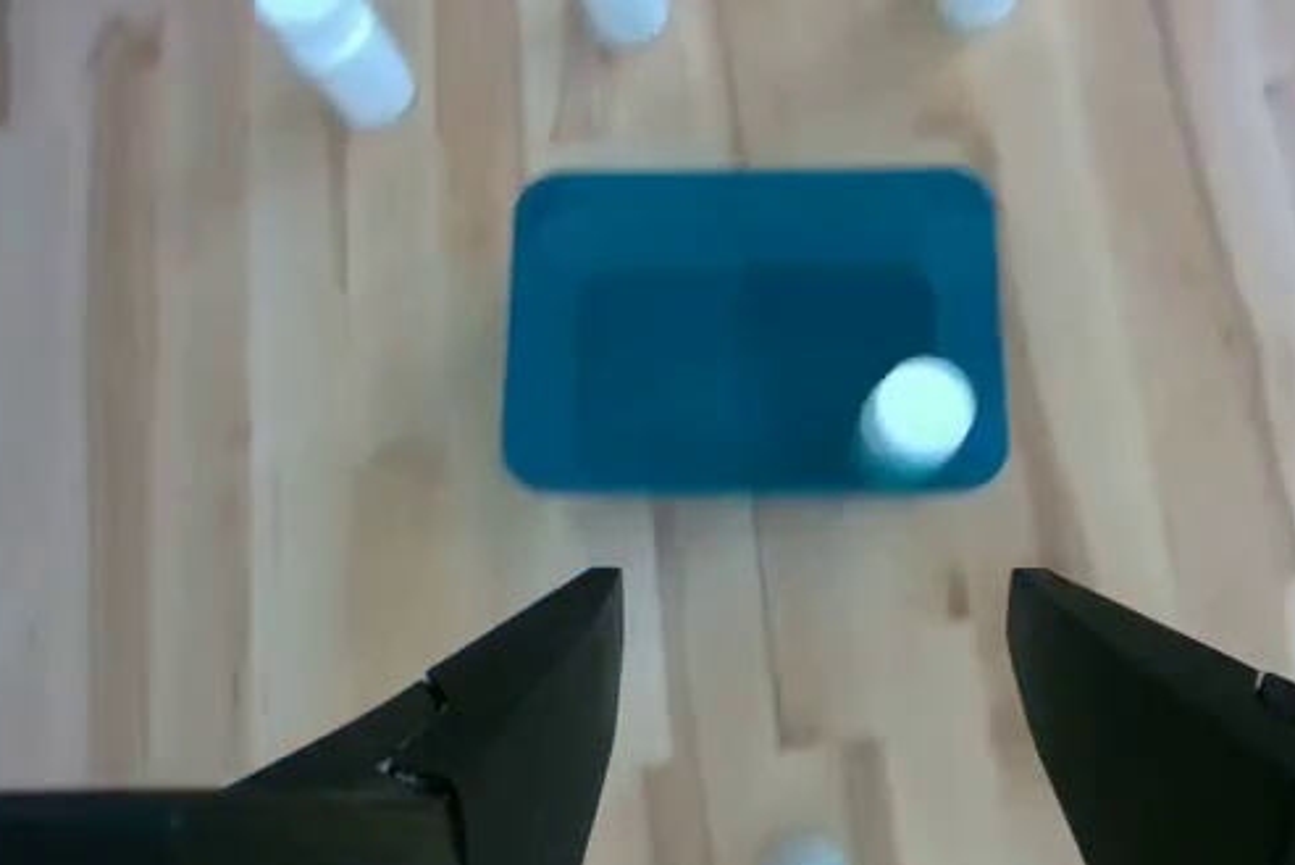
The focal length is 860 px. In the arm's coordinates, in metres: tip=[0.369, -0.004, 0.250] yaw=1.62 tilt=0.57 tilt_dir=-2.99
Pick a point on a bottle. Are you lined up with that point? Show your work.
Bottle: at (920, 408)
Spot straight below the gripper: (818, 642)
Offset right in the picture ~ 0.036 m
Offset up in the picture ~ 0.079 m
Picture right, in the arm's axes = (cos(yaw), sin(yaw)) = (cos(1.62), sin(1.62)) = (-0.049, 0.999)
Picture up, in the arm's axes = (-sin(yaw), cos(yaw)) = (-0.999, -0.049)
Move = offset right * picture right + offset up * picture up = 0.036 * (-0.049, 0.999) + 0.079 * (-0.999, -0.049) = (-0.081, 0.032) m
Goal = tip + move = (0.369, -0.004) + (-0.081, 0.032) = (0.288, 0.028) m
Distance to move = sqrt((-0.081)**2 + 0.032**2) = 0.087 m
Lined up (within 0.02 m)? 0.087 >= 0.02, so no
